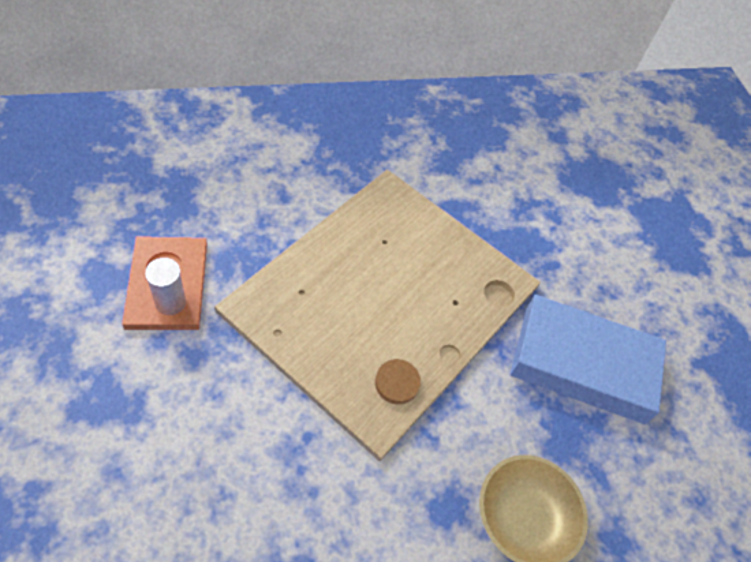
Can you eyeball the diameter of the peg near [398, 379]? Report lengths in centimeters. 3
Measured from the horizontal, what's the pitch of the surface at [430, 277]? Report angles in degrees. 0
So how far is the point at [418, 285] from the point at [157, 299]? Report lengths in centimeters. 21
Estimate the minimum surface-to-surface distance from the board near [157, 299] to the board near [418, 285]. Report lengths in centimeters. 1
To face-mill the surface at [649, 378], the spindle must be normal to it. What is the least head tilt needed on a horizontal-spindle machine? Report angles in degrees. 90
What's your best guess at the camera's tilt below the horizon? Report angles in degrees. 57
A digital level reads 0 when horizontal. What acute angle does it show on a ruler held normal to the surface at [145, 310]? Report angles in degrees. 90
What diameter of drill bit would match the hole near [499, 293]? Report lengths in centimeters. 3
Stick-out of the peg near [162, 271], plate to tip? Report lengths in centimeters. 4
